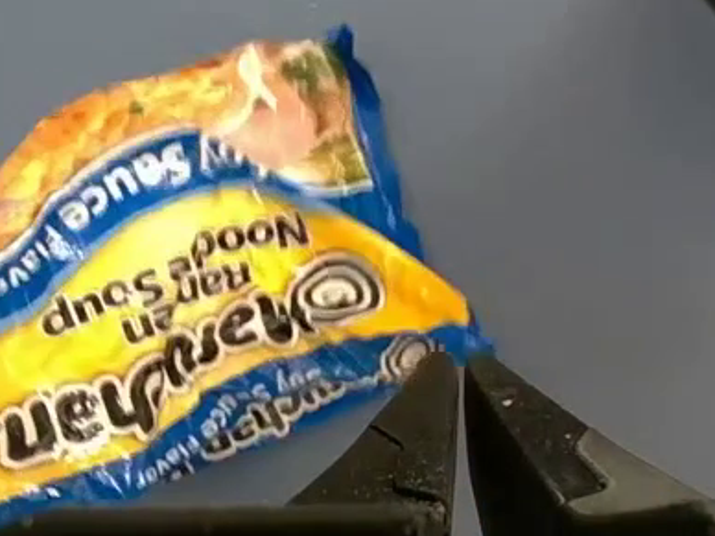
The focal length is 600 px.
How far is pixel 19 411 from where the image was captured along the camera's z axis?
0.132 meters

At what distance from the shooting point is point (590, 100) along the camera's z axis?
0.583 ft

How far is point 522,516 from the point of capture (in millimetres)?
69

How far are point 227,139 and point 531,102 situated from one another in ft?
0.298

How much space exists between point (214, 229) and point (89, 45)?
0.369ft

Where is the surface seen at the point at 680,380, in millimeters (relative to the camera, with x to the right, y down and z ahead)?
(84, 29, 148)

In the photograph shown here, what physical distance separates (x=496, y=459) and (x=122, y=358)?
0.093 meters

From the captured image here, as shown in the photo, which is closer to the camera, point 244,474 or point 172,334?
point 172,334

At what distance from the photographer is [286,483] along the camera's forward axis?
0.159 metres

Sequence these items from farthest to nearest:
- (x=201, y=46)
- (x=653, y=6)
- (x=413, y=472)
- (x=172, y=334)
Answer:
(x=201, y=46), (x=653, y=6), (x=172, y=334), (x=413, y=472)

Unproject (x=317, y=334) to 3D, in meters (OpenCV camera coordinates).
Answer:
(-0.009, 0.015, 0.138)

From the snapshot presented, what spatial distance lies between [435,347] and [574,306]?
0.048 meters

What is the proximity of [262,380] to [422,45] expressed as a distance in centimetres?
11.9

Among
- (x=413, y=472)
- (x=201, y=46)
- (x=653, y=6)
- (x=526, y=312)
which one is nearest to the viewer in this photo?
(x=413, y=472)

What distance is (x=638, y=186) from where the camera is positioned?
0.546 ft

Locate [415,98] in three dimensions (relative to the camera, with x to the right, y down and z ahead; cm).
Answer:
(1.8, -5.3, 18.8)

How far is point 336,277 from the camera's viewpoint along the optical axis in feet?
0.465

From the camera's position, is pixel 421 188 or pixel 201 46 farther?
pixel 201 46

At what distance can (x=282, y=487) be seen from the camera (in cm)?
15.9

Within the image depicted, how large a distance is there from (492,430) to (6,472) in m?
0.102

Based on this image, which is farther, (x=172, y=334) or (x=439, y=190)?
(x=439, y=190)

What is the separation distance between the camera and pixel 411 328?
136 millimetres

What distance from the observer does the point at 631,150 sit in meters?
0.170
